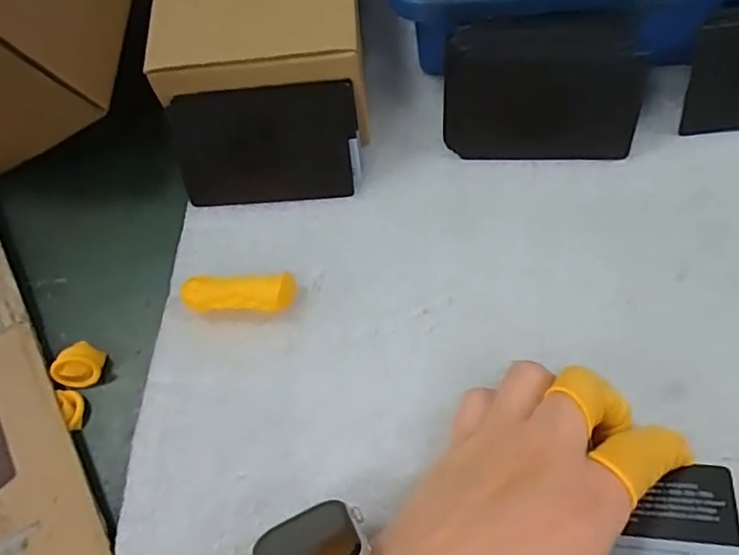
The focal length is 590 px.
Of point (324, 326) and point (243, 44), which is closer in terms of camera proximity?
point (324, 326)

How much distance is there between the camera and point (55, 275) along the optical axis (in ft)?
0.965

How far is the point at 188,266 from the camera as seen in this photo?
0.289 meters

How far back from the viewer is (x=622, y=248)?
0.280m

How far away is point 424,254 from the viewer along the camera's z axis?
0.285 meters

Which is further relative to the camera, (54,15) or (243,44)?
(243,44)

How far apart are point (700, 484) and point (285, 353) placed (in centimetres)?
17.3

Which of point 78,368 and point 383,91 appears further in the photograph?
point 383,91

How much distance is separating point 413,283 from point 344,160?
7.0 cm

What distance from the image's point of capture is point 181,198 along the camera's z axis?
0.305m

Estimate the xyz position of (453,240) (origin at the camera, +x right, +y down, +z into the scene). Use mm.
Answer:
(41, -18, 288)

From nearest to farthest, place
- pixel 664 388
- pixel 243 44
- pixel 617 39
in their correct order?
pixel 664 388
pixel 617 39
pixel 243 44

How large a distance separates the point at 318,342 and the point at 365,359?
2.3 centimetres

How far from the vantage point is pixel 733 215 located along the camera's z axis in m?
0.280

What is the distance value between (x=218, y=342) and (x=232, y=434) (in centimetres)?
4.2

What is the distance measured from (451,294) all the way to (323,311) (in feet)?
0.199

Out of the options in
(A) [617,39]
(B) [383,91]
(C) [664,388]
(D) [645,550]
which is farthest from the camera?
(B) [383,91]

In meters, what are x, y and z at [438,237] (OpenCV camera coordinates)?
(0.034, -0.020, 0.289)

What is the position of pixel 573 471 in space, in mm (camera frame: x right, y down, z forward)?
(67, 64, 194)

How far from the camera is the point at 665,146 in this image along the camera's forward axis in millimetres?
300

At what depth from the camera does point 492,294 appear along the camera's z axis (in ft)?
0.896

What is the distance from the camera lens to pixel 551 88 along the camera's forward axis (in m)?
0.289
